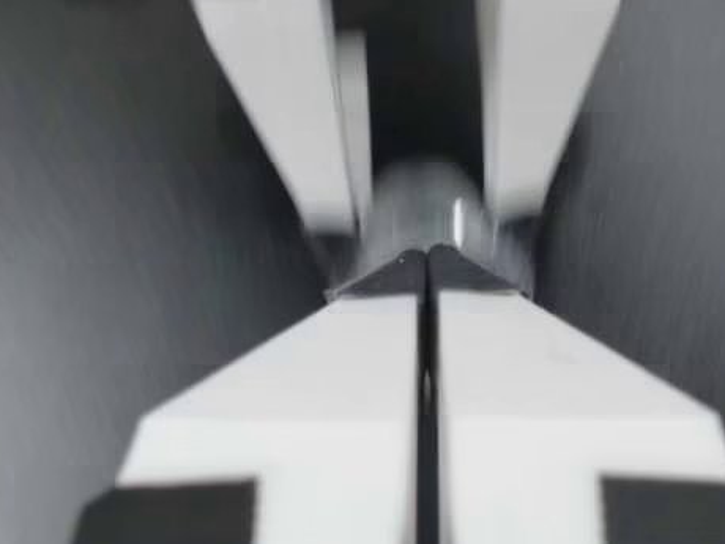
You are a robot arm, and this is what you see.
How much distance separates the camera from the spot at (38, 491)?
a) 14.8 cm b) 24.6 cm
b) 24.6 cm

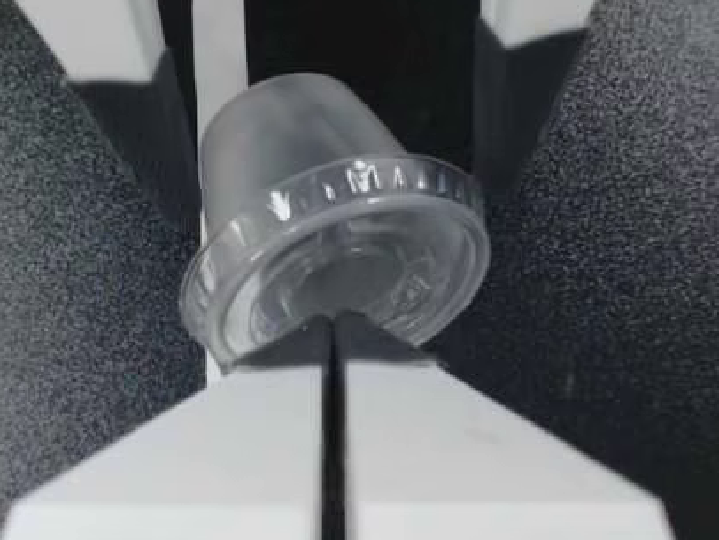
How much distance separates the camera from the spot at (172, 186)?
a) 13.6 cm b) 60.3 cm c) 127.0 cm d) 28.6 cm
a) 13.6 cm

